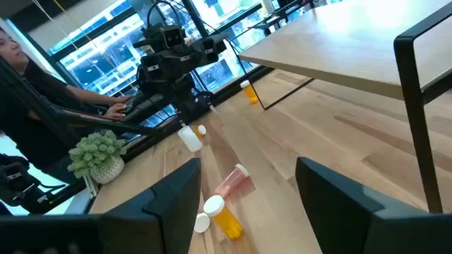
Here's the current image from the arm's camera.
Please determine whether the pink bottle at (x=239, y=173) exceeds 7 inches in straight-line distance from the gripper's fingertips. yes
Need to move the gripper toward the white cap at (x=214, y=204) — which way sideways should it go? left
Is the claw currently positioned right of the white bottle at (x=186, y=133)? yes
